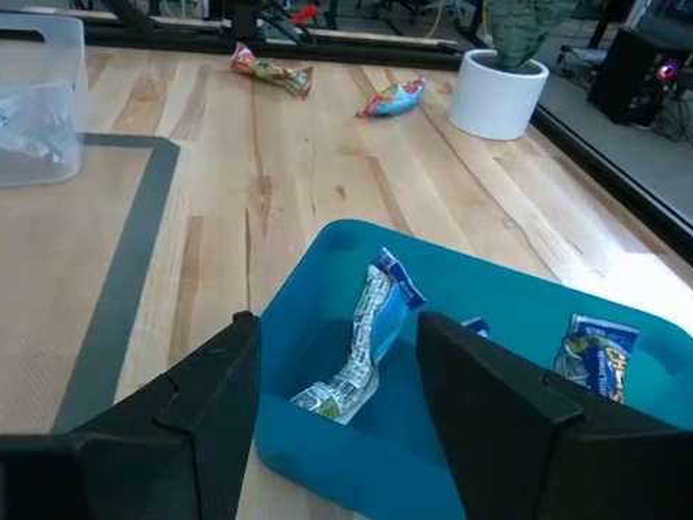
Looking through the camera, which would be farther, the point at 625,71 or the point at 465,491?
the point at 625,71

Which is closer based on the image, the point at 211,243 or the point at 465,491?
the point at 465,491

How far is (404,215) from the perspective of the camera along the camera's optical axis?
1.318 ft

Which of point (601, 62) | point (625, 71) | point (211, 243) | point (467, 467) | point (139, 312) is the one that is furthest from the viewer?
point (601, 62)

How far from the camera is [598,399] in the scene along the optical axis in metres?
0.070

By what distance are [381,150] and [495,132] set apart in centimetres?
15.0

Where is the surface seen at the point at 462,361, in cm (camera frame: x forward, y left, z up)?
(8.5, -2.0, -1.8)

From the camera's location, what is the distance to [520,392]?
0.070m

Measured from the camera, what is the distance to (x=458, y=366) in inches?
3.41

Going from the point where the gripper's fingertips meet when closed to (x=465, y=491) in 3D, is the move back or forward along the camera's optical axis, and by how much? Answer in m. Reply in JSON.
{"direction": "back", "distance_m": 0.024}

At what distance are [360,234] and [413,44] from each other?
62.8cm

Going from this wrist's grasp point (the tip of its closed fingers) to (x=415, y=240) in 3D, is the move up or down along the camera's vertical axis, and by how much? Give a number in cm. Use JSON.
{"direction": "up", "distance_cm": 2.8}

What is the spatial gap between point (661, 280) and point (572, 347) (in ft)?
0.658

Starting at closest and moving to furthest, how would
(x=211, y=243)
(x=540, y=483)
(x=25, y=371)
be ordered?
1. (x=540, y=483)
2. (x=25, y=371)
3. (x=211, y=243)

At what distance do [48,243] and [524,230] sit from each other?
14.60 inches

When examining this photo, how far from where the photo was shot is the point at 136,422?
5.8 centimetres

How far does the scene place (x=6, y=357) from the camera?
0.762 feet

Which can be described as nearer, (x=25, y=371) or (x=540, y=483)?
(x=540, y=483)

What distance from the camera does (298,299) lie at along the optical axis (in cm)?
23.8

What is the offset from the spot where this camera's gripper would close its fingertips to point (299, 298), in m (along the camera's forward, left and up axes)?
(0.130, 0.025, -0.001)

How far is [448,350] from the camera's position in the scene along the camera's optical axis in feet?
0.297

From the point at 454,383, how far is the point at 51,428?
20.7 cm

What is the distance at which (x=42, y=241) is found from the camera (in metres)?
0.305

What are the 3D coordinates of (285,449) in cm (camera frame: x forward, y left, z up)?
(19.7, 2.6, -8.0)

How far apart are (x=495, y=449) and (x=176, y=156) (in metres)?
0.408

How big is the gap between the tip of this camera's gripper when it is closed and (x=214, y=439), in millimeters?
48

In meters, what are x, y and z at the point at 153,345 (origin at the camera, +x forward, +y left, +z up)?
(0.255, 0.108, -0.048)
